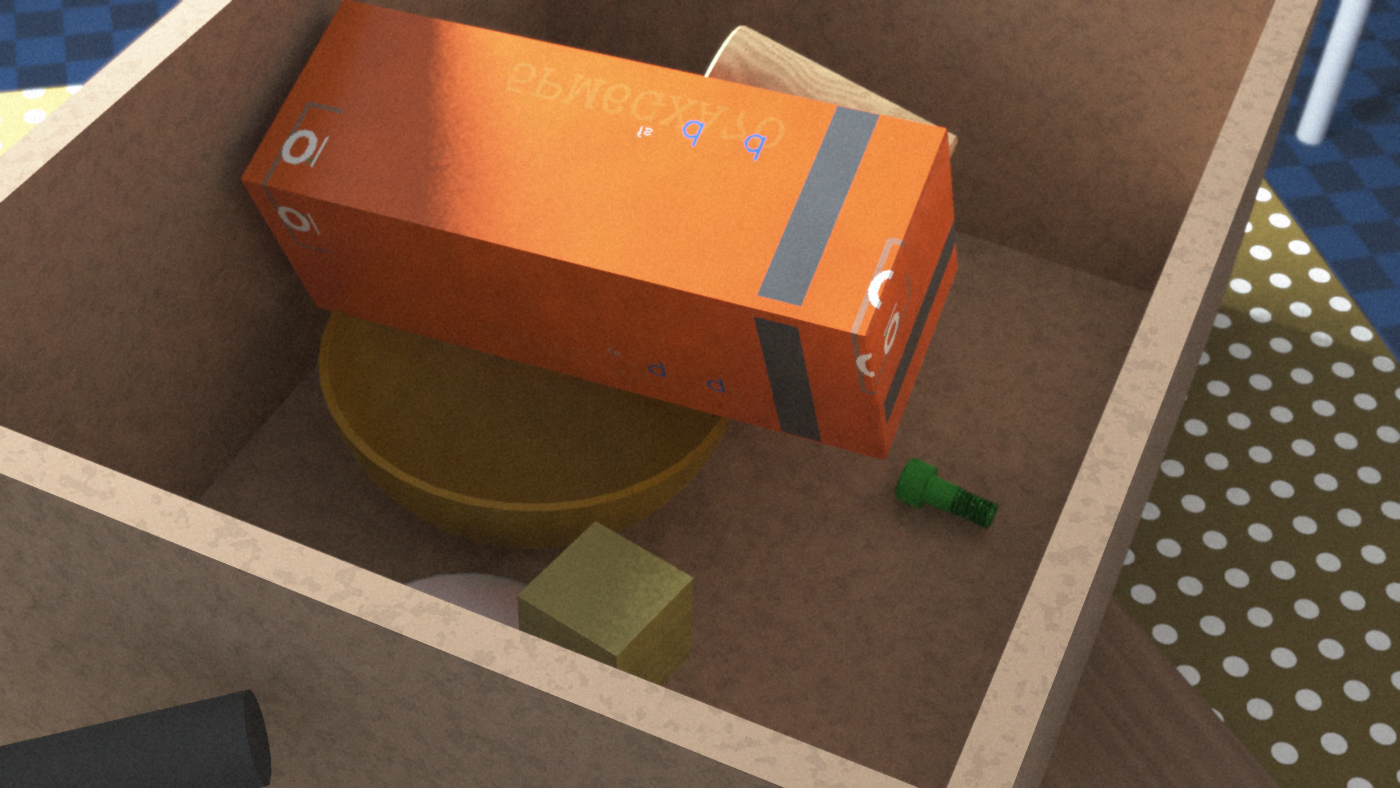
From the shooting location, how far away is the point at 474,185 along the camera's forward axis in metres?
0.58

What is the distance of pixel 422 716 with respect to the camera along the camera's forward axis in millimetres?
433

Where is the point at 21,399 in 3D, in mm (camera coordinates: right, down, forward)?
(-186, 2, 544)

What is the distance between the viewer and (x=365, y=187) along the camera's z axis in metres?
0.59

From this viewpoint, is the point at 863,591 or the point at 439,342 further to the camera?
the point at 439,342

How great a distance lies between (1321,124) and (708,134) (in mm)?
1701

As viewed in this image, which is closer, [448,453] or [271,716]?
[271,716]

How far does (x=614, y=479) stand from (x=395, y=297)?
10.1cm

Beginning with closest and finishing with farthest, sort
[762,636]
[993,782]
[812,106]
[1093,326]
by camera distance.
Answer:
1. [993,782]
2. [812,106]
3. [762,636]
4. [1093,326]

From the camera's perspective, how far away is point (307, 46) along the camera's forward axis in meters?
0.63

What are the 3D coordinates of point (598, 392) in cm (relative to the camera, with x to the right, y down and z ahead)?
(-3.6, -0.1, 70.0)

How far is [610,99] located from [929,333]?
0.398ft

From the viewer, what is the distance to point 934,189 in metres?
0.57

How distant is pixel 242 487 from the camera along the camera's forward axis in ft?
2.18

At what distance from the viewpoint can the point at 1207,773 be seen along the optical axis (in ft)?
2.01

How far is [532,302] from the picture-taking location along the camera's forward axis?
1.952 ft

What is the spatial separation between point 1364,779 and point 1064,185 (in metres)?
0.25
